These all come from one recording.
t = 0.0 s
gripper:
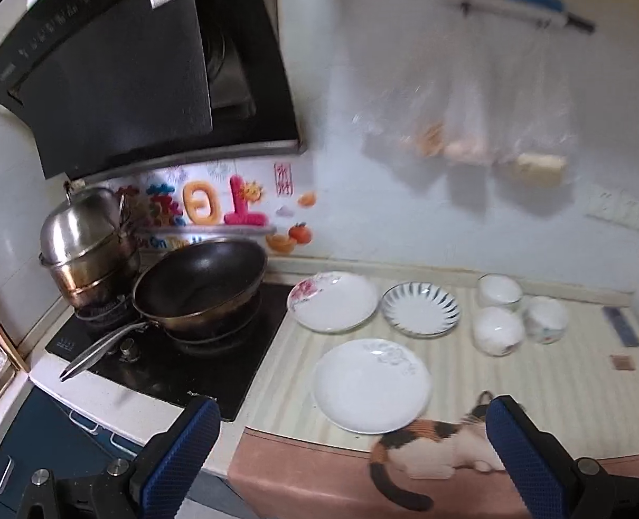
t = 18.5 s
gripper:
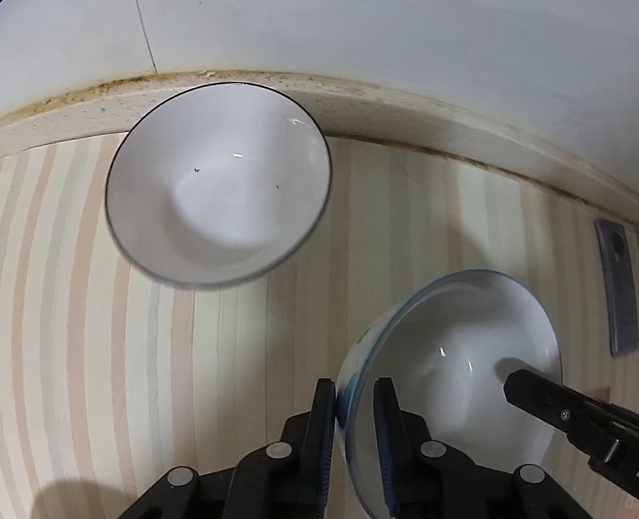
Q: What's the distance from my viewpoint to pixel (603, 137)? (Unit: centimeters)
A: 22.0 cm
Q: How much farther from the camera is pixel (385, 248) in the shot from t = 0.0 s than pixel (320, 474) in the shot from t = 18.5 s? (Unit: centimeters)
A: 74.8 cm
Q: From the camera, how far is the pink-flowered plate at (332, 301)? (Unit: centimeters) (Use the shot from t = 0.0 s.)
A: 78.8 cm
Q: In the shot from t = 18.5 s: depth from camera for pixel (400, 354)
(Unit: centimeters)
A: 15.5 cm
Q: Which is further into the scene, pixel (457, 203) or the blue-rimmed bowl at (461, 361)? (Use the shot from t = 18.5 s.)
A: Pixel (457, 203)
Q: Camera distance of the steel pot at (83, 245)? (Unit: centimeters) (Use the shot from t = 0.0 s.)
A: 65.7 cm
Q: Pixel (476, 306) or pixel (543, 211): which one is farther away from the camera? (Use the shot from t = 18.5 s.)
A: Pixel (543, 211)
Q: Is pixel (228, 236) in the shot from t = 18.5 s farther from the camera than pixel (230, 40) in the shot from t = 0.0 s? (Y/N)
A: N
